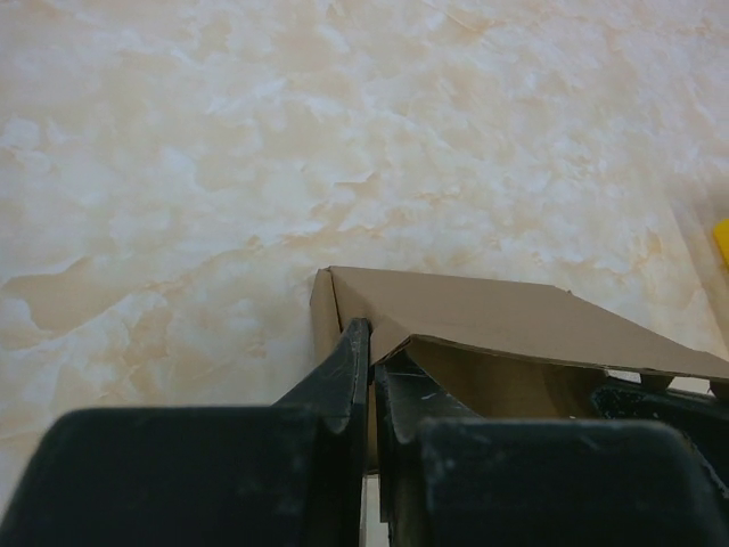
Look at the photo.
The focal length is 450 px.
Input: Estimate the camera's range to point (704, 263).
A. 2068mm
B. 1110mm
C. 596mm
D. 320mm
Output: D
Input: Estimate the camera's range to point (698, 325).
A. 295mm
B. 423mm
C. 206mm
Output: A
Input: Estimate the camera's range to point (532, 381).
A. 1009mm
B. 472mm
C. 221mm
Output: C
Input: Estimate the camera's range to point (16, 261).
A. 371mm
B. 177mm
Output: B
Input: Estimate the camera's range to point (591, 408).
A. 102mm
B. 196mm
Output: B
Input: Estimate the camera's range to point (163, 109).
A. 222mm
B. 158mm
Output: A
